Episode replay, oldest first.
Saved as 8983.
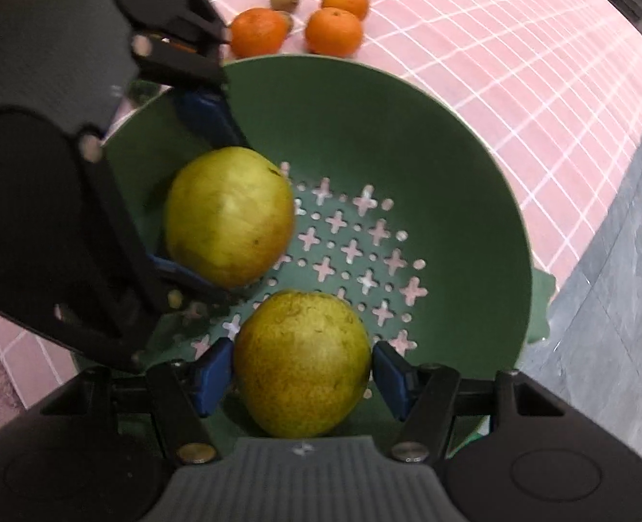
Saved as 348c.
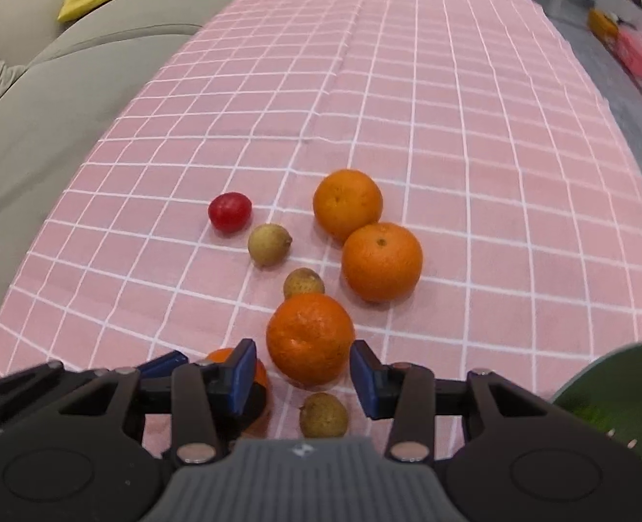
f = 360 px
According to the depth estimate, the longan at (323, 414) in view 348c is 6 in from the camera.
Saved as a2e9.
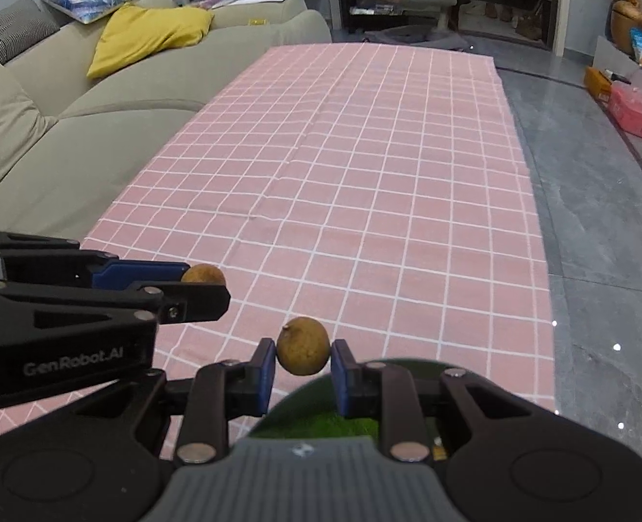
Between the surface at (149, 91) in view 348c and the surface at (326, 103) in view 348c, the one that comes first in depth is the surface at (326, 103) in view 348c.
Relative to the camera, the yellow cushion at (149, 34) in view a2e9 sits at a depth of 40 in.
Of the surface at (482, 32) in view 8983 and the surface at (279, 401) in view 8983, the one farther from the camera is the surface at (482, 32) in view 8983.
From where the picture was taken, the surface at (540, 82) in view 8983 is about 12 in away.
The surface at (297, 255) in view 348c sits 9 in from the camera.
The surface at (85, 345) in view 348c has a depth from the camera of 9 in.
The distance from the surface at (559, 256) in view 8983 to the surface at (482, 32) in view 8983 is 10 in.
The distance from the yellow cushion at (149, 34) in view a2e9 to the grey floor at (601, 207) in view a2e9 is 65 in.
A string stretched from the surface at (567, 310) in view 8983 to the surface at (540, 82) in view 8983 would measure 23 in.
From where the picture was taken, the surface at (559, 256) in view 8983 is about 10 in away.
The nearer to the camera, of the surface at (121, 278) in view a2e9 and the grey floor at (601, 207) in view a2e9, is the surface at (121, 278) in view a2e9.
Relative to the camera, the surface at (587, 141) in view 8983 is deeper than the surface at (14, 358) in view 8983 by 5 in.
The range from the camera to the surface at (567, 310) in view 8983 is 27 in.
